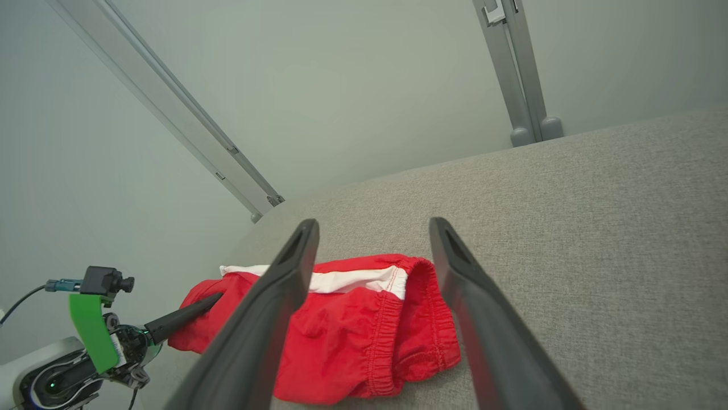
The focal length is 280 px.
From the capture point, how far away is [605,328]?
0.17 m

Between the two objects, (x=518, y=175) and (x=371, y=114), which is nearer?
(x=518, y=175)

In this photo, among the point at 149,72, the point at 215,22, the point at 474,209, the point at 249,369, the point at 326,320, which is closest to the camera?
the point at 249,369

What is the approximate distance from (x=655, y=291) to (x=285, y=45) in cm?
76.7

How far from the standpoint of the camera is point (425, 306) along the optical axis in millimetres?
217

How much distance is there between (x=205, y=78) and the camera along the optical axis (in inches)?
32.97

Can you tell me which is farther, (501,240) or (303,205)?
(303,205)

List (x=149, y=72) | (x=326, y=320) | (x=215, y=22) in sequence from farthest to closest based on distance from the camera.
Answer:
(x=149, y=72) > (x=215, y=22) > (x=326, y=320)

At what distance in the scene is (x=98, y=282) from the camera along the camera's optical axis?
27.8 cm

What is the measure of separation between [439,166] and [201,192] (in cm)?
82.5

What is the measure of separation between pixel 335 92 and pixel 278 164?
38.9 cm

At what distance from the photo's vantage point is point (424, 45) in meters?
0.56

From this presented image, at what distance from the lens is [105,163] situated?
748mm

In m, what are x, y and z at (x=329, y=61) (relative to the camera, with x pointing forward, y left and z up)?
(0.660, 0.083, 0.335)

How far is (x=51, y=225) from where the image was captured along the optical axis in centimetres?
64.4

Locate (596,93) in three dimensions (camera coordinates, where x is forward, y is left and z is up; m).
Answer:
(0.501, -0.430, 0.202)

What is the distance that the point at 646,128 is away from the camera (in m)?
0.28

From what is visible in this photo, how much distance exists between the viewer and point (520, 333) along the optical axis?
62 millimetres

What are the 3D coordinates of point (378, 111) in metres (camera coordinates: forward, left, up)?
(0.702, -0.037, 0.230)

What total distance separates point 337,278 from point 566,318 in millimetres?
186

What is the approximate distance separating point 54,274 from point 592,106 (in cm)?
124.4

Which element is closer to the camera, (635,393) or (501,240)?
(635,393)

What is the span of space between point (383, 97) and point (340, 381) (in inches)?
24.09
